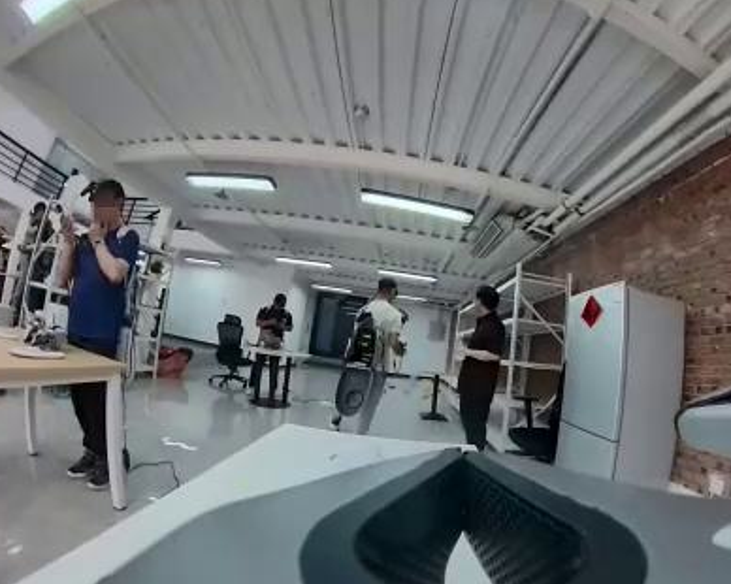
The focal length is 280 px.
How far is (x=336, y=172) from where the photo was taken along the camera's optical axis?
3401 mm

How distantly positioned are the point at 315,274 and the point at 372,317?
144.09 inches

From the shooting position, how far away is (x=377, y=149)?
2798mm

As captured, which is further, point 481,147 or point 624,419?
point 481,147

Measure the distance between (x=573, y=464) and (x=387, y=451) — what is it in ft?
4.377

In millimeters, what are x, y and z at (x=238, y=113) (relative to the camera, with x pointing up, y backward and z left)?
(1708, -2615, 1322)

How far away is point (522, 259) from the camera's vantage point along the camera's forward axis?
12.044ft

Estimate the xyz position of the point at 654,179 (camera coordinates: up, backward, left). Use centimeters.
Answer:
(96.0, -138.1, -212.7)

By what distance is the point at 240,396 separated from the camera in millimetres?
4168

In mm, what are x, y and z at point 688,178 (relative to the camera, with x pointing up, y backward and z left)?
(868, -1048, -2071)

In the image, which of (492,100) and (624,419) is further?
(492,100)

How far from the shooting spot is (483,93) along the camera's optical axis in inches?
69.69

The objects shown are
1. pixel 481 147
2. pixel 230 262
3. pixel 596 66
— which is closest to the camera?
pixel 596 66

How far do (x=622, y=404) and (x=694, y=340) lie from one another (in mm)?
732

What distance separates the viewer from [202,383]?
456.3cm

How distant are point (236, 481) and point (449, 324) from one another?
5.279m

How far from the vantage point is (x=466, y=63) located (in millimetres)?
1583

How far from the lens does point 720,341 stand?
29.13 inches

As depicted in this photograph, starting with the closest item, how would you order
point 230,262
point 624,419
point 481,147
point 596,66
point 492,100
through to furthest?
point 624,419 < point 596,66 < point 492,100 < point 481,147 < point 230,262

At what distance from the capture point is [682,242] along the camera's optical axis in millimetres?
1097

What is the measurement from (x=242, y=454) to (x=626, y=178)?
8.830 feet

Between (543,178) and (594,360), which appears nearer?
(594,360)

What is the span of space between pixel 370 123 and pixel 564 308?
8.964 ft
